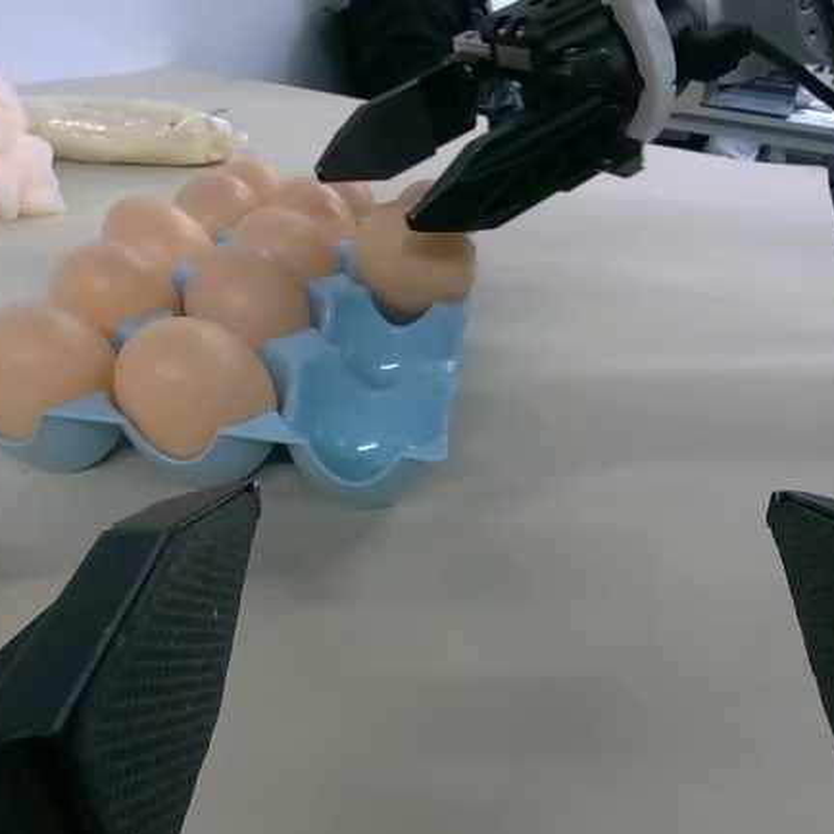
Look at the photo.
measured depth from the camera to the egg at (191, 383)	20 centimetres
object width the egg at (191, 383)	4 centimetres
